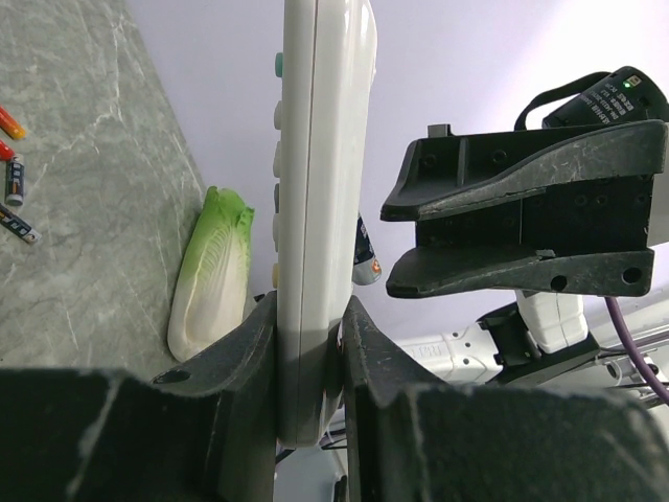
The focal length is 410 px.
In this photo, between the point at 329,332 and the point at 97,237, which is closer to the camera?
the point at 329,332

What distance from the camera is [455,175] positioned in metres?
0.186

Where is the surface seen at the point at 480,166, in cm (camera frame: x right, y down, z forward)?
(6.8, -4.0, 18.9)

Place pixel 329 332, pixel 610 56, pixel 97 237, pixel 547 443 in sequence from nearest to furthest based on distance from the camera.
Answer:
pixel 547 443 → pixel 329 332 → pixel 97 237 → pixel 610 56

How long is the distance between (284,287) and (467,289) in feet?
0.243

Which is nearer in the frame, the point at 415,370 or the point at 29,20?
the point at 415,370

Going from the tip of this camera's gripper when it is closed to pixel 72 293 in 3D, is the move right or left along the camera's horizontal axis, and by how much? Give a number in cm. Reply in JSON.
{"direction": "left", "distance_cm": 20.0}

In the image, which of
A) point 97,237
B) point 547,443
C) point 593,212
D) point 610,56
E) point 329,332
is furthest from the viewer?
point 610,56

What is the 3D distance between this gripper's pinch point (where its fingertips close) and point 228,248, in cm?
36.7

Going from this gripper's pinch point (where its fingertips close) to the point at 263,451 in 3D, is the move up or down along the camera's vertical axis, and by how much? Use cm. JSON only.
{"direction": "down", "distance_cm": 3.1}

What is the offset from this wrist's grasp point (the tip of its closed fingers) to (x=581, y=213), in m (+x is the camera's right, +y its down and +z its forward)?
(0.117, -0.035, 0.032)

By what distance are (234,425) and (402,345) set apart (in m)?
0.439

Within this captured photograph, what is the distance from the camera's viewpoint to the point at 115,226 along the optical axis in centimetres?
40.4

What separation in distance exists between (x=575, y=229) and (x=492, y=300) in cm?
64.4

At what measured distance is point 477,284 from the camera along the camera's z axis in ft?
0.481

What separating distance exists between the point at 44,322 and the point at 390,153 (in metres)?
0.557

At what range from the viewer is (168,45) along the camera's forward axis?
0.669 metres

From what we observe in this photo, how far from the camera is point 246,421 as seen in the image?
0.258 ft

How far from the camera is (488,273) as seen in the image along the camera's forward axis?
0.149 meters

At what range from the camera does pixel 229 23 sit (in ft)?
2.165

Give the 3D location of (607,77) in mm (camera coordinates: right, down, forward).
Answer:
(162, -104, 239)

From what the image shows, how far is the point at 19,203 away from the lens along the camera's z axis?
29.5cm

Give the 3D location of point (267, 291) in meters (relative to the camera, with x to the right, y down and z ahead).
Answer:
(-0.124, 0.070, 0.769)

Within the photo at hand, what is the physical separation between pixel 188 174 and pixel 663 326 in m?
0.935

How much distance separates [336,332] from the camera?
0.114 m

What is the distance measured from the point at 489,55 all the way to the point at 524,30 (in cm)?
6.4

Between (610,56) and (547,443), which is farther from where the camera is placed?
(610,56)
